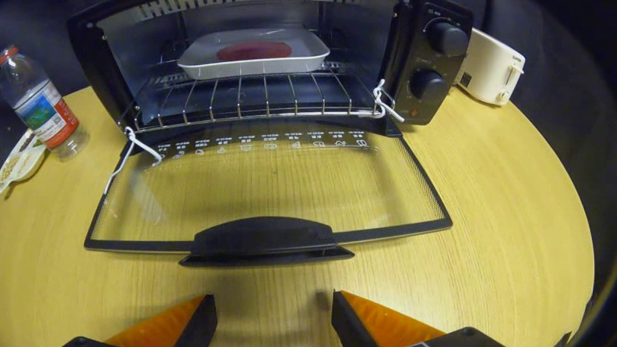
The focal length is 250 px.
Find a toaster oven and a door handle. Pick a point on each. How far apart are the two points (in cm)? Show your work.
Toaster oven: at (266, 54), depth ≈ 20.8 cm
Door handle: at (266, 240), depth ≈ 14.3 cm
Gap in the image plane ≈ 19.5 cm
Depth gap = 20.8 - 14.3 = 6.5 cm
Distance = √(gap in the image plane² + depth gap²) = √(19.5² + 6.5²) = 20.6 cm
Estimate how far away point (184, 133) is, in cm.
20.7
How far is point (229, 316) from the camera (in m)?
0.155
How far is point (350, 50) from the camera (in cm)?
23.4
